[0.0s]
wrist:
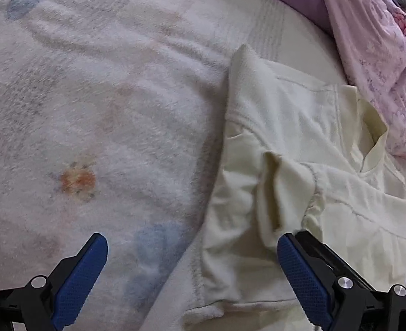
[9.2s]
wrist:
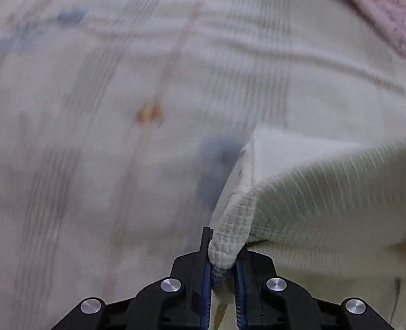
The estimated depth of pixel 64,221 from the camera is 231mm.
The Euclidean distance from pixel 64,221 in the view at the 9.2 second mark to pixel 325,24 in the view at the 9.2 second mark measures 482mm.
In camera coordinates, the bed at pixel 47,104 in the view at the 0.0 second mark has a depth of 169mm.
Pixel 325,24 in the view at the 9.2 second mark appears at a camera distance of 364mm.
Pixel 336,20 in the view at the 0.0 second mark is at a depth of 326mm.
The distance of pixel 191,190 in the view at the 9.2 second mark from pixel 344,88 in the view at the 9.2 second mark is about 254mm.
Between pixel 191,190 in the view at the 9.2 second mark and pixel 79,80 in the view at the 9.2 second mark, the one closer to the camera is pixel 191,190 in the view at the 9.2 second mark.
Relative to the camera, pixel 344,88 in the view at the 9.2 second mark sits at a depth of 311mm.
